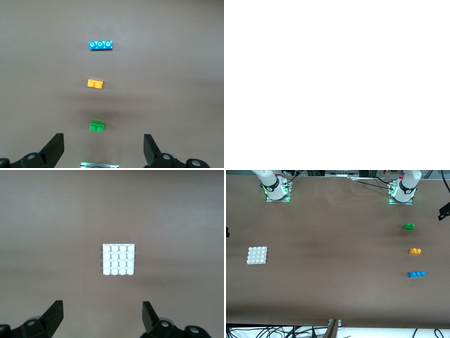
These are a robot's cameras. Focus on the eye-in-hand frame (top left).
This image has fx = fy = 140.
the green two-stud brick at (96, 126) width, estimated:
6 cm
